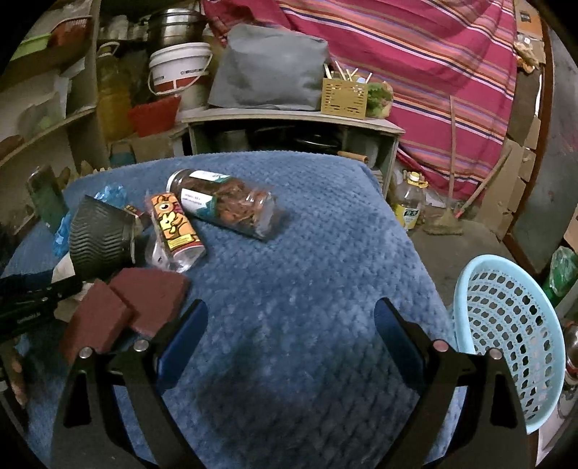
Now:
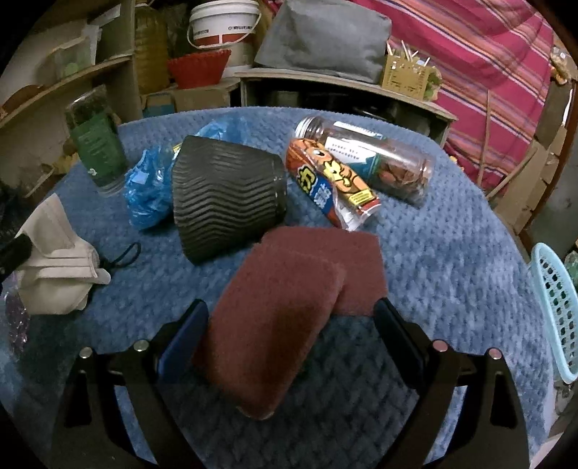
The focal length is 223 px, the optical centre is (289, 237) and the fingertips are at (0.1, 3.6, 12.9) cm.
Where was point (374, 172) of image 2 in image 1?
[215, 214]
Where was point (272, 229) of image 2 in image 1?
[119, 270]
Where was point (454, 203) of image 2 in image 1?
[323, 230]
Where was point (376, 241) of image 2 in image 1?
[182, 280]
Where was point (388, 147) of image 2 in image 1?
[229, 187]
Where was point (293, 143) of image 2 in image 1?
[149, 200]
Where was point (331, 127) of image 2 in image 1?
[186, 178]
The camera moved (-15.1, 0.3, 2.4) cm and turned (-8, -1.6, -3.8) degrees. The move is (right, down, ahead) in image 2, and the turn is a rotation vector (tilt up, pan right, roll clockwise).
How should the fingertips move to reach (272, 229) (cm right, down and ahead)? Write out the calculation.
Match in image 1: (119, 270)
Lens distortion: too large to triangulate
Estimated depth ≈ 15.4 cm
Right of the camera = (x − centre x) × depth ÷ focal length = (272 − 289) × 15.4 ÷ 223 = -1.2 cm
Down from the camera = (y − centre y) × depth ÷ focal length = (229 − 237) × 15.4 ÷ 223 = -0.6 cm
From the fingertips = (right, down, depth) − fingertips = (-1.2, -0.6, 15.4) − (0.1, 3.6, 12.9) = (-1.3, -4.2, 2.5) cm
Would the fingertips close on that exact spot? no
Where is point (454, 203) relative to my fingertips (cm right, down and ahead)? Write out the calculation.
Match in image 1: (323, 230)
Lens distortion: too large to triangulate
Estimated depth ≈ 21.1 cm
Right of the camera ≈ 19.7 cm
Down from the camera ≈ -4.0 cm
From the fingertips = (right, down, depth) − fingertips = (19.7, -4.0, 21.1) − (0.1, 3.6, 12.9) = (19.6, -7.6, 8.2) cm
Would the fingertips close on that exact spot? no
